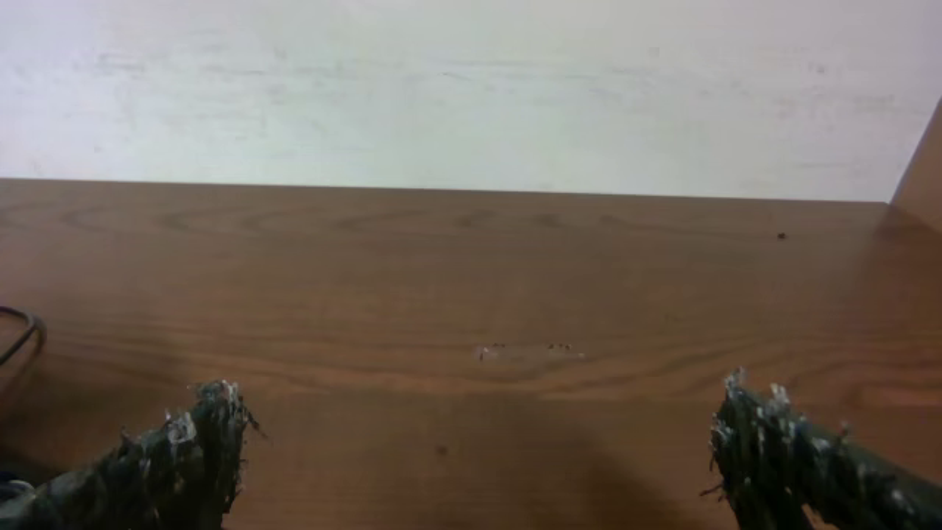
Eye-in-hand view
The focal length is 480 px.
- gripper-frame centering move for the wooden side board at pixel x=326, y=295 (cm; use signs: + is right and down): -12.3, 12.6
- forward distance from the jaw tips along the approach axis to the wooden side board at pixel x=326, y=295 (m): 0.291
